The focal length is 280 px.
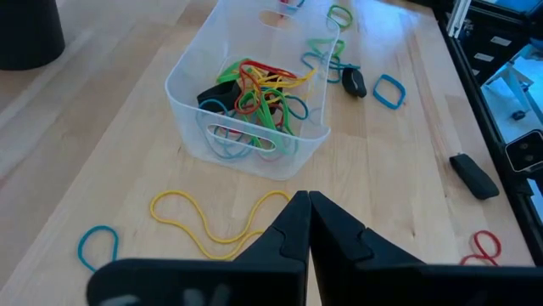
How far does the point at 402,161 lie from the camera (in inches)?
13.04

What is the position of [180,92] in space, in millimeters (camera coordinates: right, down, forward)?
(-87, -59, 254)

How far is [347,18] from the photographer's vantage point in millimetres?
502

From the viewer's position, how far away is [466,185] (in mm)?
331

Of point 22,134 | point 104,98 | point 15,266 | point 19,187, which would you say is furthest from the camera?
point 104,98

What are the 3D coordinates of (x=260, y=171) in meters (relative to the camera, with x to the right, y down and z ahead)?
(-0.014, 0.015, 0.275)

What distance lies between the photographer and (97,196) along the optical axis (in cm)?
23.5

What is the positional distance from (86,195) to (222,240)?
0.123m

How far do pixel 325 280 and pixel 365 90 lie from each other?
33.4 cm

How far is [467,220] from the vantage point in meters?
0.303

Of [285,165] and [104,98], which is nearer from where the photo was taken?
[285,165]

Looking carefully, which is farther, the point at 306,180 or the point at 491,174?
the point at 491,174

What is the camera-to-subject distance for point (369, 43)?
0.469 m

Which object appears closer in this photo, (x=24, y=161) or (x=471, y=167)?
(x=24, y=161)

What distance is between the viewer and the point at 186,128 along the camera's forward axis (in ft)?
0.777

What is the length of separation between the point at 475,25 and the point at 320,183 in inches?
25.35

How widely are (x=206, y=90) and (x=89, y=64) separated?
0.145m

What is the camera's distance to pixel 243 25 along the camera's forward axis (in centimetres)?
35.0

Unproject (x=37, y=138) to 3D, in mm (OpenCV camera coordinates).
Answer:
(-220, -17, 253)

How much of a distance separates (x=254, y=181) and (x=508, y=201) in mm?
313

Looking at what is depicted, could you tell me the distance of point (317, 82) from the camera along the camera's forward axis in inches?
14.85

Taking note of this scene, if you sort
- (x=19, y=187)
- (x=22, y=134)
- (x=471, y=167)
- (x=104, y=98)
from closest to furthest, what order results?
(x=19, y=187) → (x=22, y=134) → (x=104, y=98) → (x=471, y=167)

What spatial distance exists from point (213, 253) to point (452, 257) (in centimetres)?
23.5
